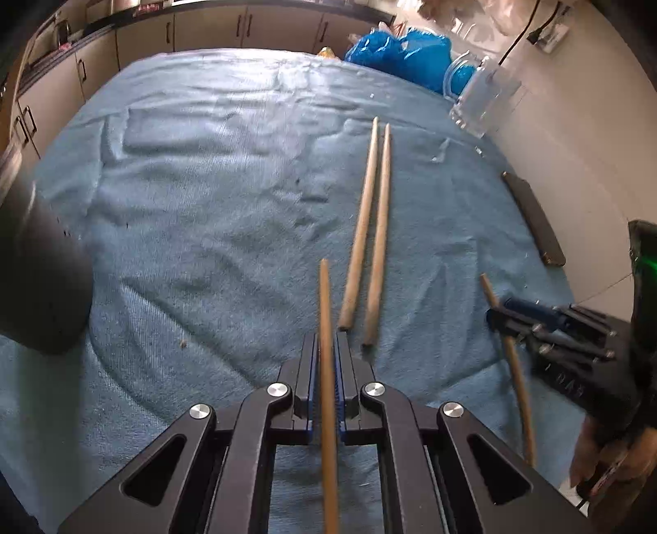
Depth-wise, the blue towel located at x=205, y=247 or the point at x=460, y=142: which comes first? Answer: The blue towel located at x=205, y=247.
What's the depth to the wooden chopstick located at x=327, y=296? Answer: About 14.0 cm.
in the picture how much farther away the point at x=470, y=134 is than the point at x=442, y=378 Answer: About 20.1 cm.
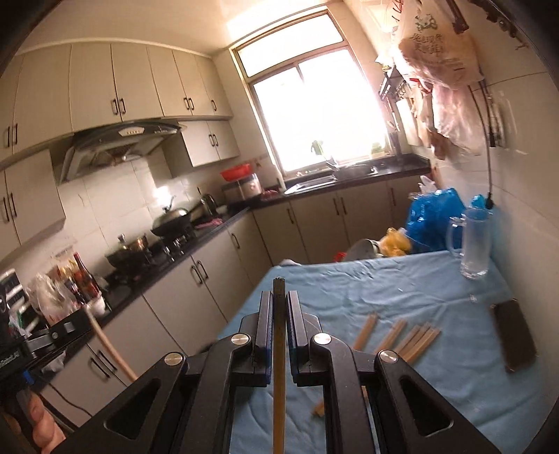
Depth-wise, the point at x=351, y=174 or the blue cloth located at x=402, y=290: which comes first? Answer: The blue cloth located at x=402, y=290.
What's the depth to the point at x=338, y=148? Answer: About 187.2 cm.
in the picture how much farther away the point at x=251, y=236 is than the point at x=296, y=317 Answer: About 164.8 cm.
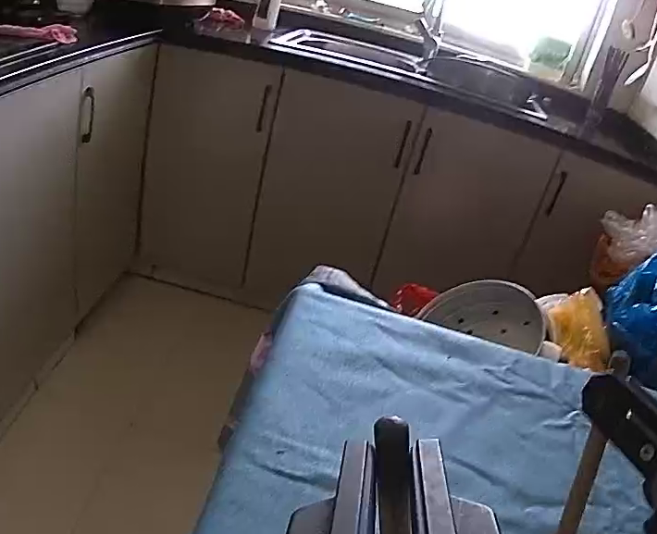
Depth-wise, the blue-clothed desk located at x=446, y=395 or the point at x=541, y=271: which comes first? Answer: The blue-clothed desk located at x=446, y=395.
What's the depth to the point at x=16, y=267? Answer: About 105.0 cm.
